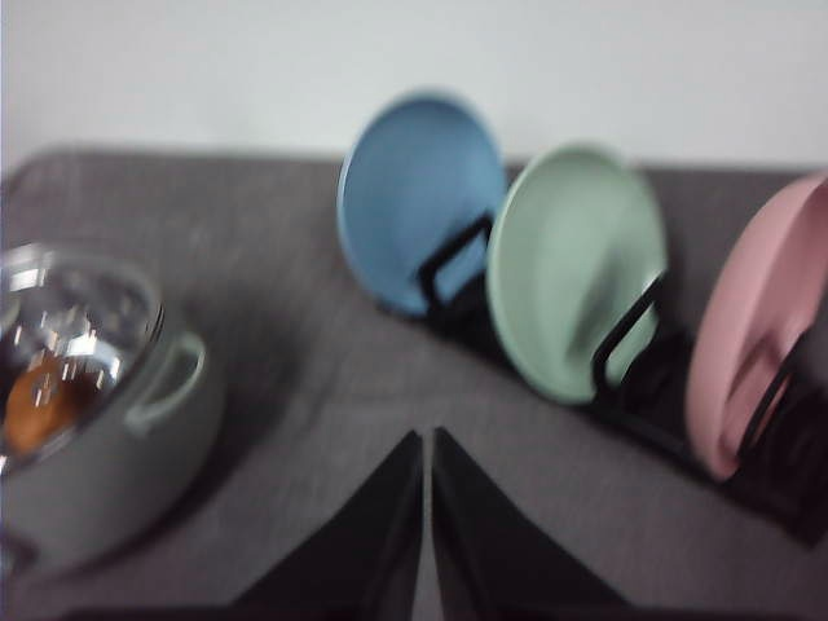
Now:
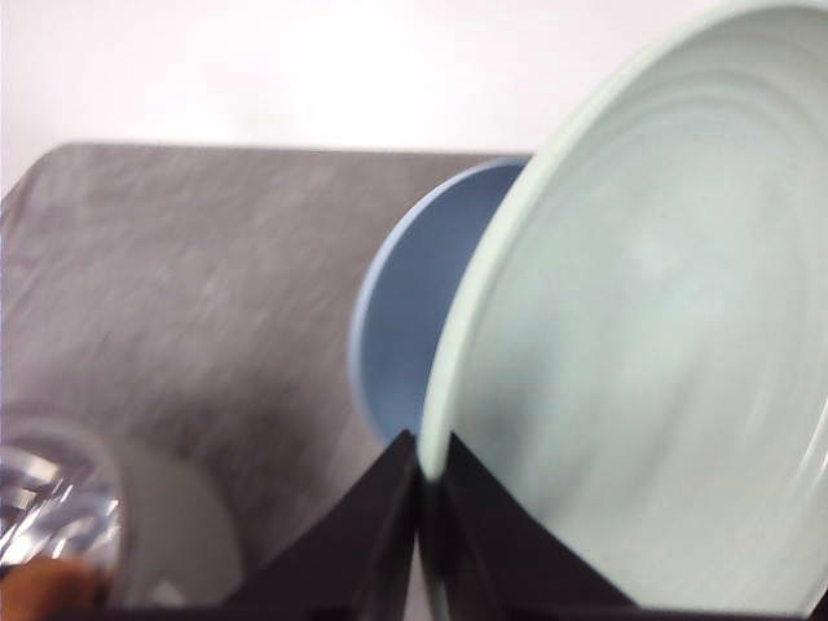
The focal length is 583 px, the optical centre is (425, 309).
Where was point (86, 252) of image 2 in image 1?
[80, 213]
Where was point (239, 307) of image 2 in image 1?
[222, 244]
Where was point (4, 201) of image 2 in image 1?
out of view
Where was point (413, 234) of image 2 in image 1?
[384, 122]
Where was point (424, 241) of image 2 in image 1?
[390, 132]
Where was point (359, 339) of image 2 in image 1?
[346, 176]
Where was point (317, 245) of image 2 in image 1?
[288, 206]
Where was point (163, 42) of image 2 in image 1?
[178, 55]
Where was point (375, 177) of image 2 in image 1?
[336, 167]
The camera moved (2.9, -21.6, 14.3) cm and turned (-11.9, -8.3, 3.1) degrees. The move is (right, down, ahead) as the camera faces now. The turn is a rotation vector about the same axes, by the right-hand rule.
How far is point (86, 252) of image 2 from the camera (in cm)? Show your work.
Match in image 1: (80, 213)
Lens distortion: small
With the camera's turn undone = (80, 213) rotated by (11.9, 8.3, -3.1) degrees = (164, 111)
Parallax in y = 111 - 252 = -141 px
Pixels from centre = 111 - 309 = -198 px
Depth = (focal length · move down - pixels from centre · move ahead) / parallax = (583 · (-21.6) - (-198) · 14.3) / (-141) = (-12592.8 - (-2831.4)) / (-141) = -9761.4 / (-141) = 69.2 cm
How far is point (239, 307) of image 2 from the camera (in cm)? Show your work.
Match in image 1: (222, 244)
Lens distortion: small
With the camera's turn undone = (222, 244) rotated by (11.9, 8.3, -3.1) degrees = (300, 131)
Parallax in y = 131 - 307 = -176 px
Pixels from centre = 131 - 309 = -178 px
Depth = (focal length · move down - pixels from centre · move ahead) / parallax = (583 · (-21.6) - (-178) · 14.3) / (-176) = (-12592.8 - (-2545.4)) / (-176) = -10047.4 / (-176) = 57.1 cm
